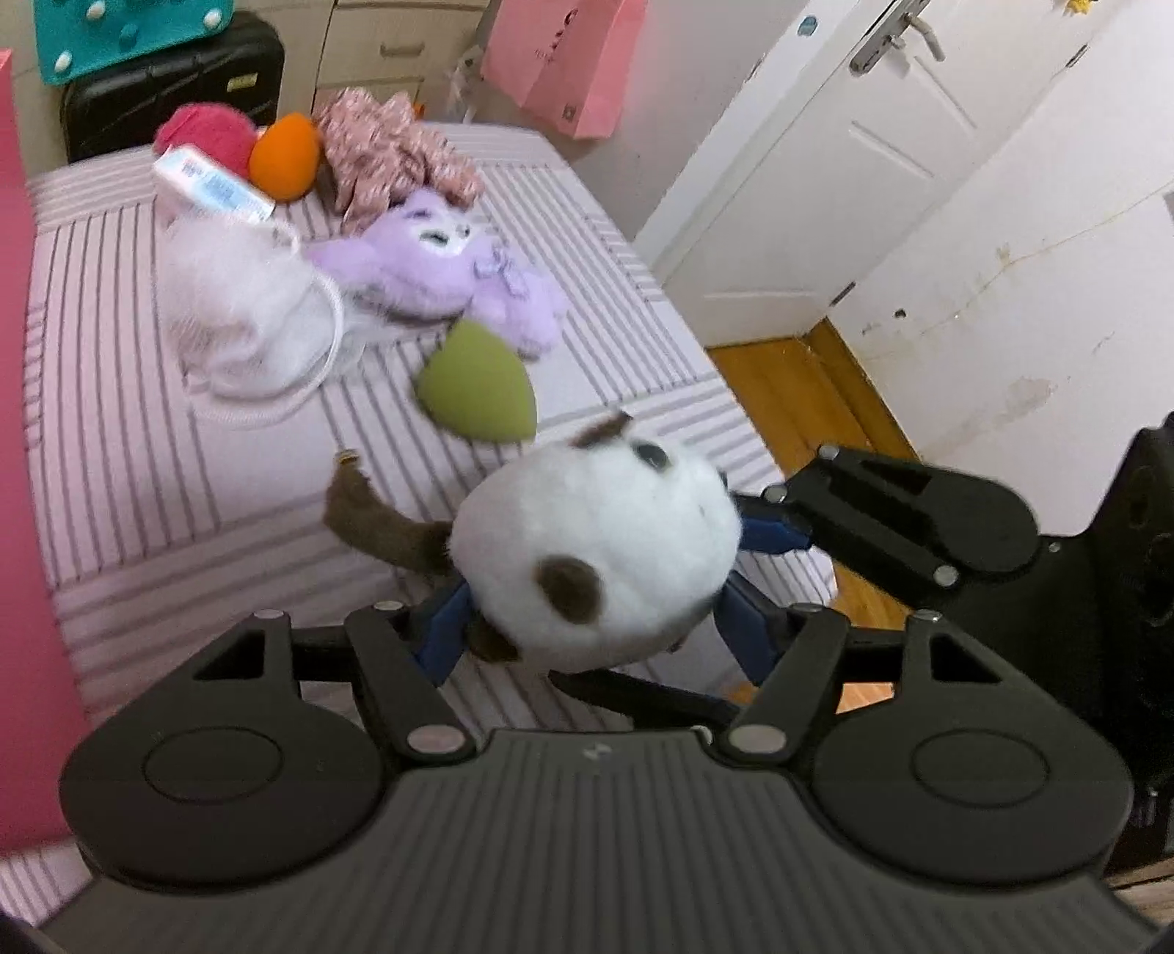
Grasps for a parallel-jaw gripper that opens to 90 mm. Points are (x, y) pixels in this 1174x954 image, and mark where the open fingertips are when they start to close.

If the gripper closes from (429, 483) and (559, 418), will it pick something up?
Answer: No

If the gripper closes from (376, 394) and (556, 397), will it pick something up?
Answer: Yes

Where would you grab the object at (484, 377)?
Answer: [[383, 408], [548, 394]]

